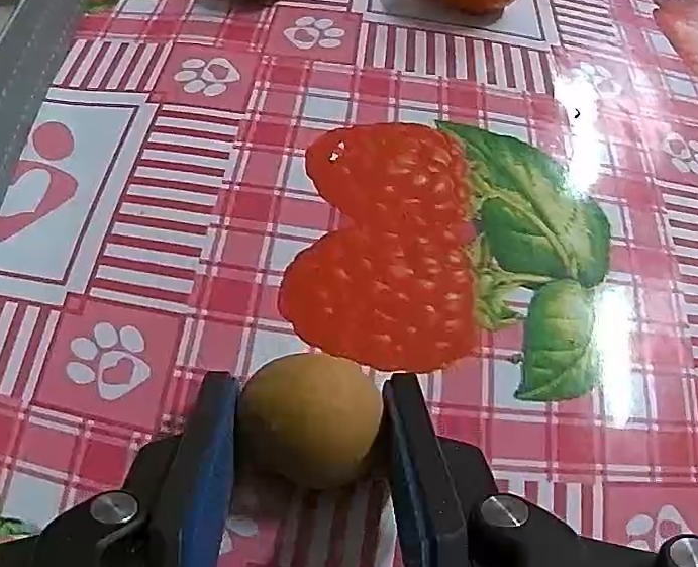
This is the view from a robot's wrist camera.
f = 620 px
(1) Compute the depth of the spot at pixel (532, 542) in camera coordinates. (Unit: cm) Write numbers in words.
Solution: seven centimetres
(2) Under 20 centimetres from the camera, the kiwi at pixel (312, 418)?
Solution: yes
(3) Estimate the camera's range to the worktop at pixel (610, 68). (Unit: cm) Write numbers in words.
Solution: twenty centimetres
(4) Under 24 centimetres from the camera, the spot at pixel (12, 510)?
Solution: yes
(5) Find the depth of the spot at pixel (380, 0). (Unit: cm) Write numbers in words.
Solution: twenty-one centimetres
